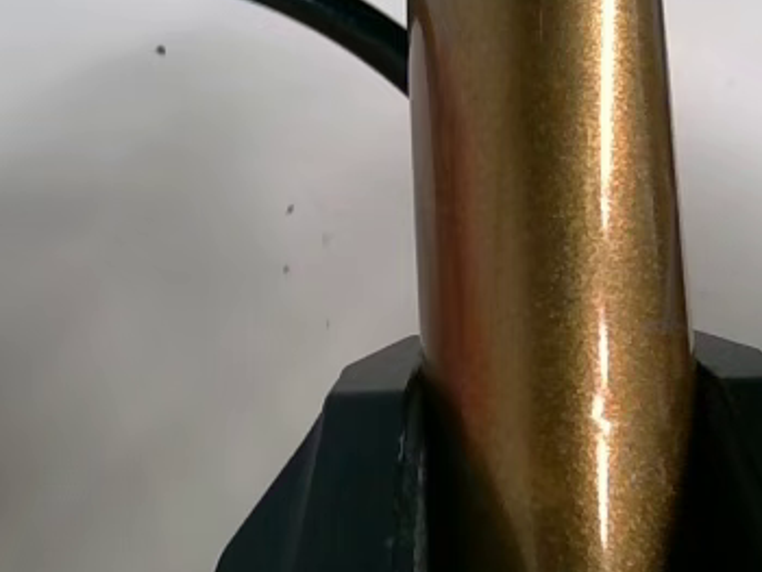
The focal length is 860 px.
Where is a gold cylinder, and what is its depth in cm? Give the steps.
Location: (551, 268)
Opposite edges: (418, 248), (678, 228)
Size in the image = √((678 - 418)² + (248 - 228)²) = 261 px
Real size ≈ 2.4 cm
Distance from the camera = focal length · real size / size in the image = 860 · 2.4 / 261 = 7.9 cm
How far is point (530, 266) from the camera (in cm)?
7.2
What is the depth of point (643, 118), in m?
0.08
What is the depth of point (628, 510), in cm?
6.8
